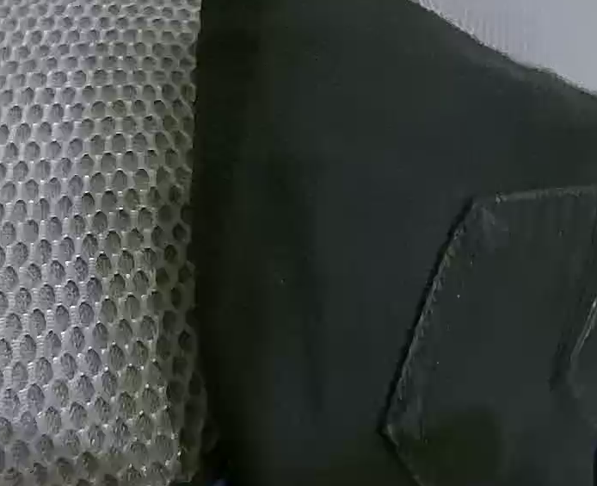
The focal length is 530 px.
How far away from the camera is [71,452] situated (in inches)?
3.90

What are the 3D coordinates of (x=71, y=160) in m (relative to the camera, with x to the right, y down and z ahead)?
(-0.057, -0.021, 0.123)

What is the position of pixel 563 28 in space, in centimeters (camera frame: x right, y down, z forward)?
(15.8, -14.0, 28.5)

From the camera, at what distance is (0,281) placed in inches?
4.14

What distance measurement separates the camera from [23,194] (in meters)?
0.115

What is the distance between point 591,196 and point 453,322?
67 millimetres

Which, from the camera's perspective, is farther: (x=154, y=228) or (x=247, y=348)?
(x=154, y=228)

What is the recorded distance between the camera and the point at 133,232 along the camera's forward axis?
0.125m

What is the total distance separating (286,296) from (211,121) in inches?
1.57

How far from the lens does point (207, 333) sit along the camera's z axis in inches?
4.15

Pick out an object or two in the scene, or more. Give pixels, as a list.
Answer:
- black pants (390, 260)

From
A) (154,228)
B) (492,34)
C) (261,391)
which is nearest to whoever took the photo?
(261,391)

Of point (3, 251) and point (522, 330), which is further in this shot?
point (522, 330)

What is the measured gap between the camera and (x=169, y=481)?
10.5 centimetres

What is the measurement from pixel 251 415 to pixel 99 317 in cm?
4.1

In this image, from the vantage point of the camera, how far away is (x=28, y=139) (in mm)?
120

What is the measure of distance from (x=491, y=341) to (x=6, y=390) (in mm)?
117

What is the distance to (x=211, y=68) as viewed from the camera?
111 millimetres
